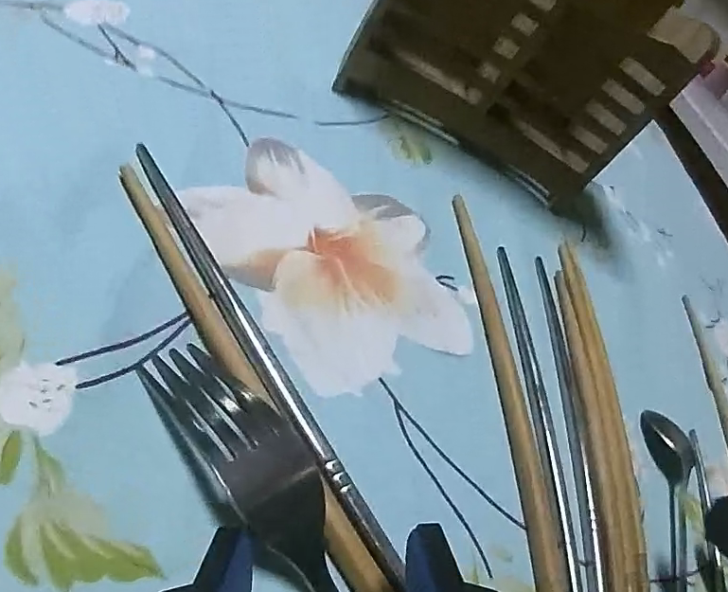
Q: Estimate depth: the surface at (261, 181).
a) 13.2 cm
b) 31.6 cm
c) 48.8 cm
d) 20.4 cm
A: d
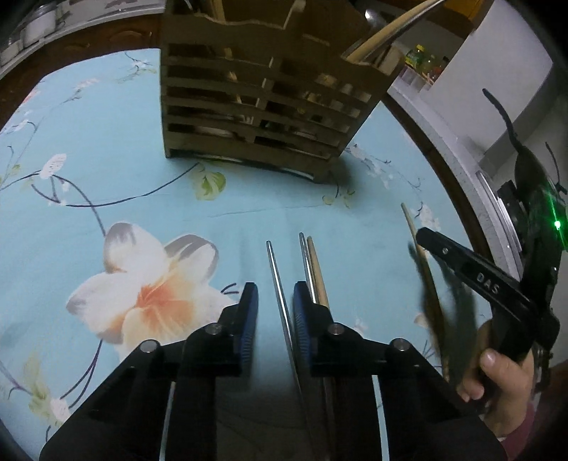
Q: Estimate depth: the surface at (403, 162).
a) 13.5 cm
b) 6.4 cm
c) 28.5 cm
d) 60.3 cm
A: c
